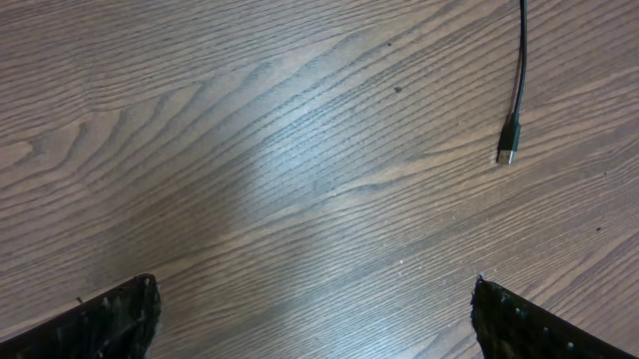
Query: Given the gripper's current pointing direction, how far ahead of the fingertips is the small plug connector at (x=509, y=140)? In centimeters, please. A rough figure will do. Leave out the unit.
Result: 22
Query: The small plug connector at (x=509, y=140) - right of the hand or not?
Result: yes
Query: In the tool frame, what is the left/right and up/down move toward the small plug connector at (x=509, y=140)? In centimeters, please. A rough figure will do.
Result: right: 18, down: 3
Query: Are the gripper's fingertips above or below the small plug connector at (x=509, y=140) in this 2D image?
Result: below
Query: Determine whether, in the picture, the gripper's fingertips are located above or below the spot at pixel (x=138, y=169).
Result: below
